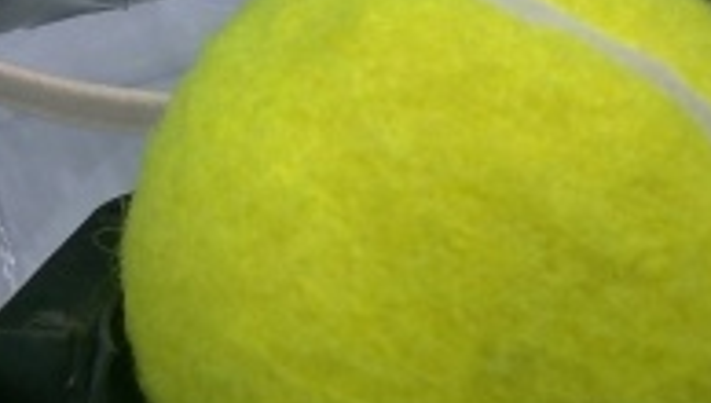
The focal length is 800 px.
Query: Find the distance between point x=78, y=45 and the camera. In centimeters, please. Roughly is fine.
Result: About 45 centimeters.
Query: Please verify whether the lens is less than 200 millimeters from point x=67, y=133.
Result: no
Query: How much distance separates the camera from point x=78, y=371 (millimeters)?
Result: 69 millimeters from the camera.
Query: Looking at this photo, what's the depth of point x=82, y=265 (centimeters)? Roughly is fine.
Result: Close to 8 centimeters.
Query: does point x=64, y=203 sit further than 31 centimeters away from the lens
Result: yes
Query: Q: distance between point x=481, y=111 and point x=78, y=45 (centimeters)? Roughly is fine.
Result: Estimated: 44 centimeters.
